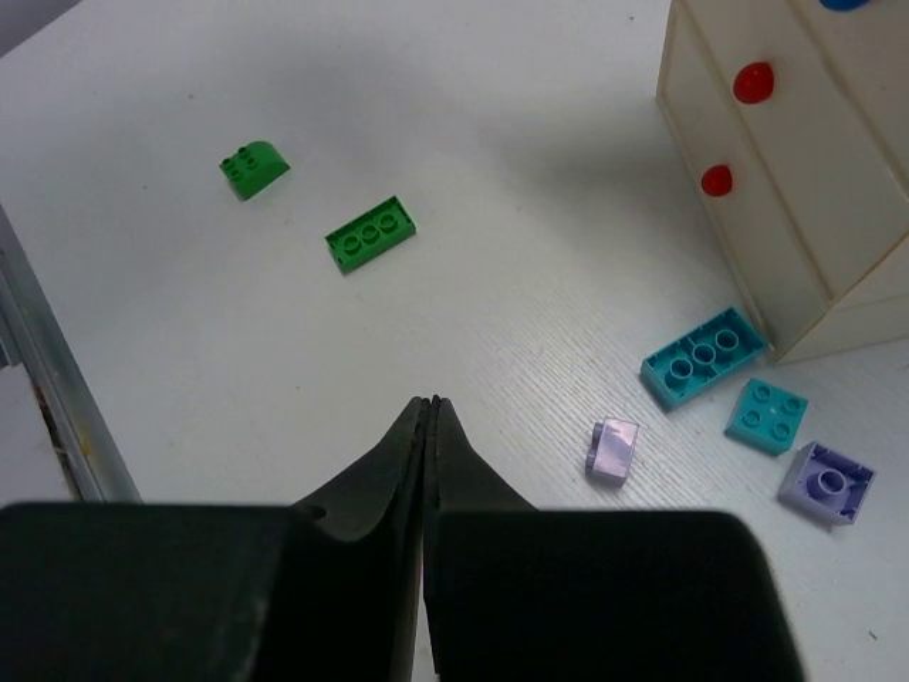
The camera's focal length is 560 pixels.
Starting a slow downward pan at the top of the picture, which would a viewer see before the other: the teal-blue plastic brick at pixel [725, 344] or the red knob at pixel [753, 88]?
the red knob
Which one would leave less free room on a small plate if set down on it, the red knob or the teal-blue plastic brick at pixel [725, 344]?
the teal-blue plastic brick
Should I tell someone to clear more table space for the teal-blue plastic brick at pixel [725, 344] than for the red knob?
yes
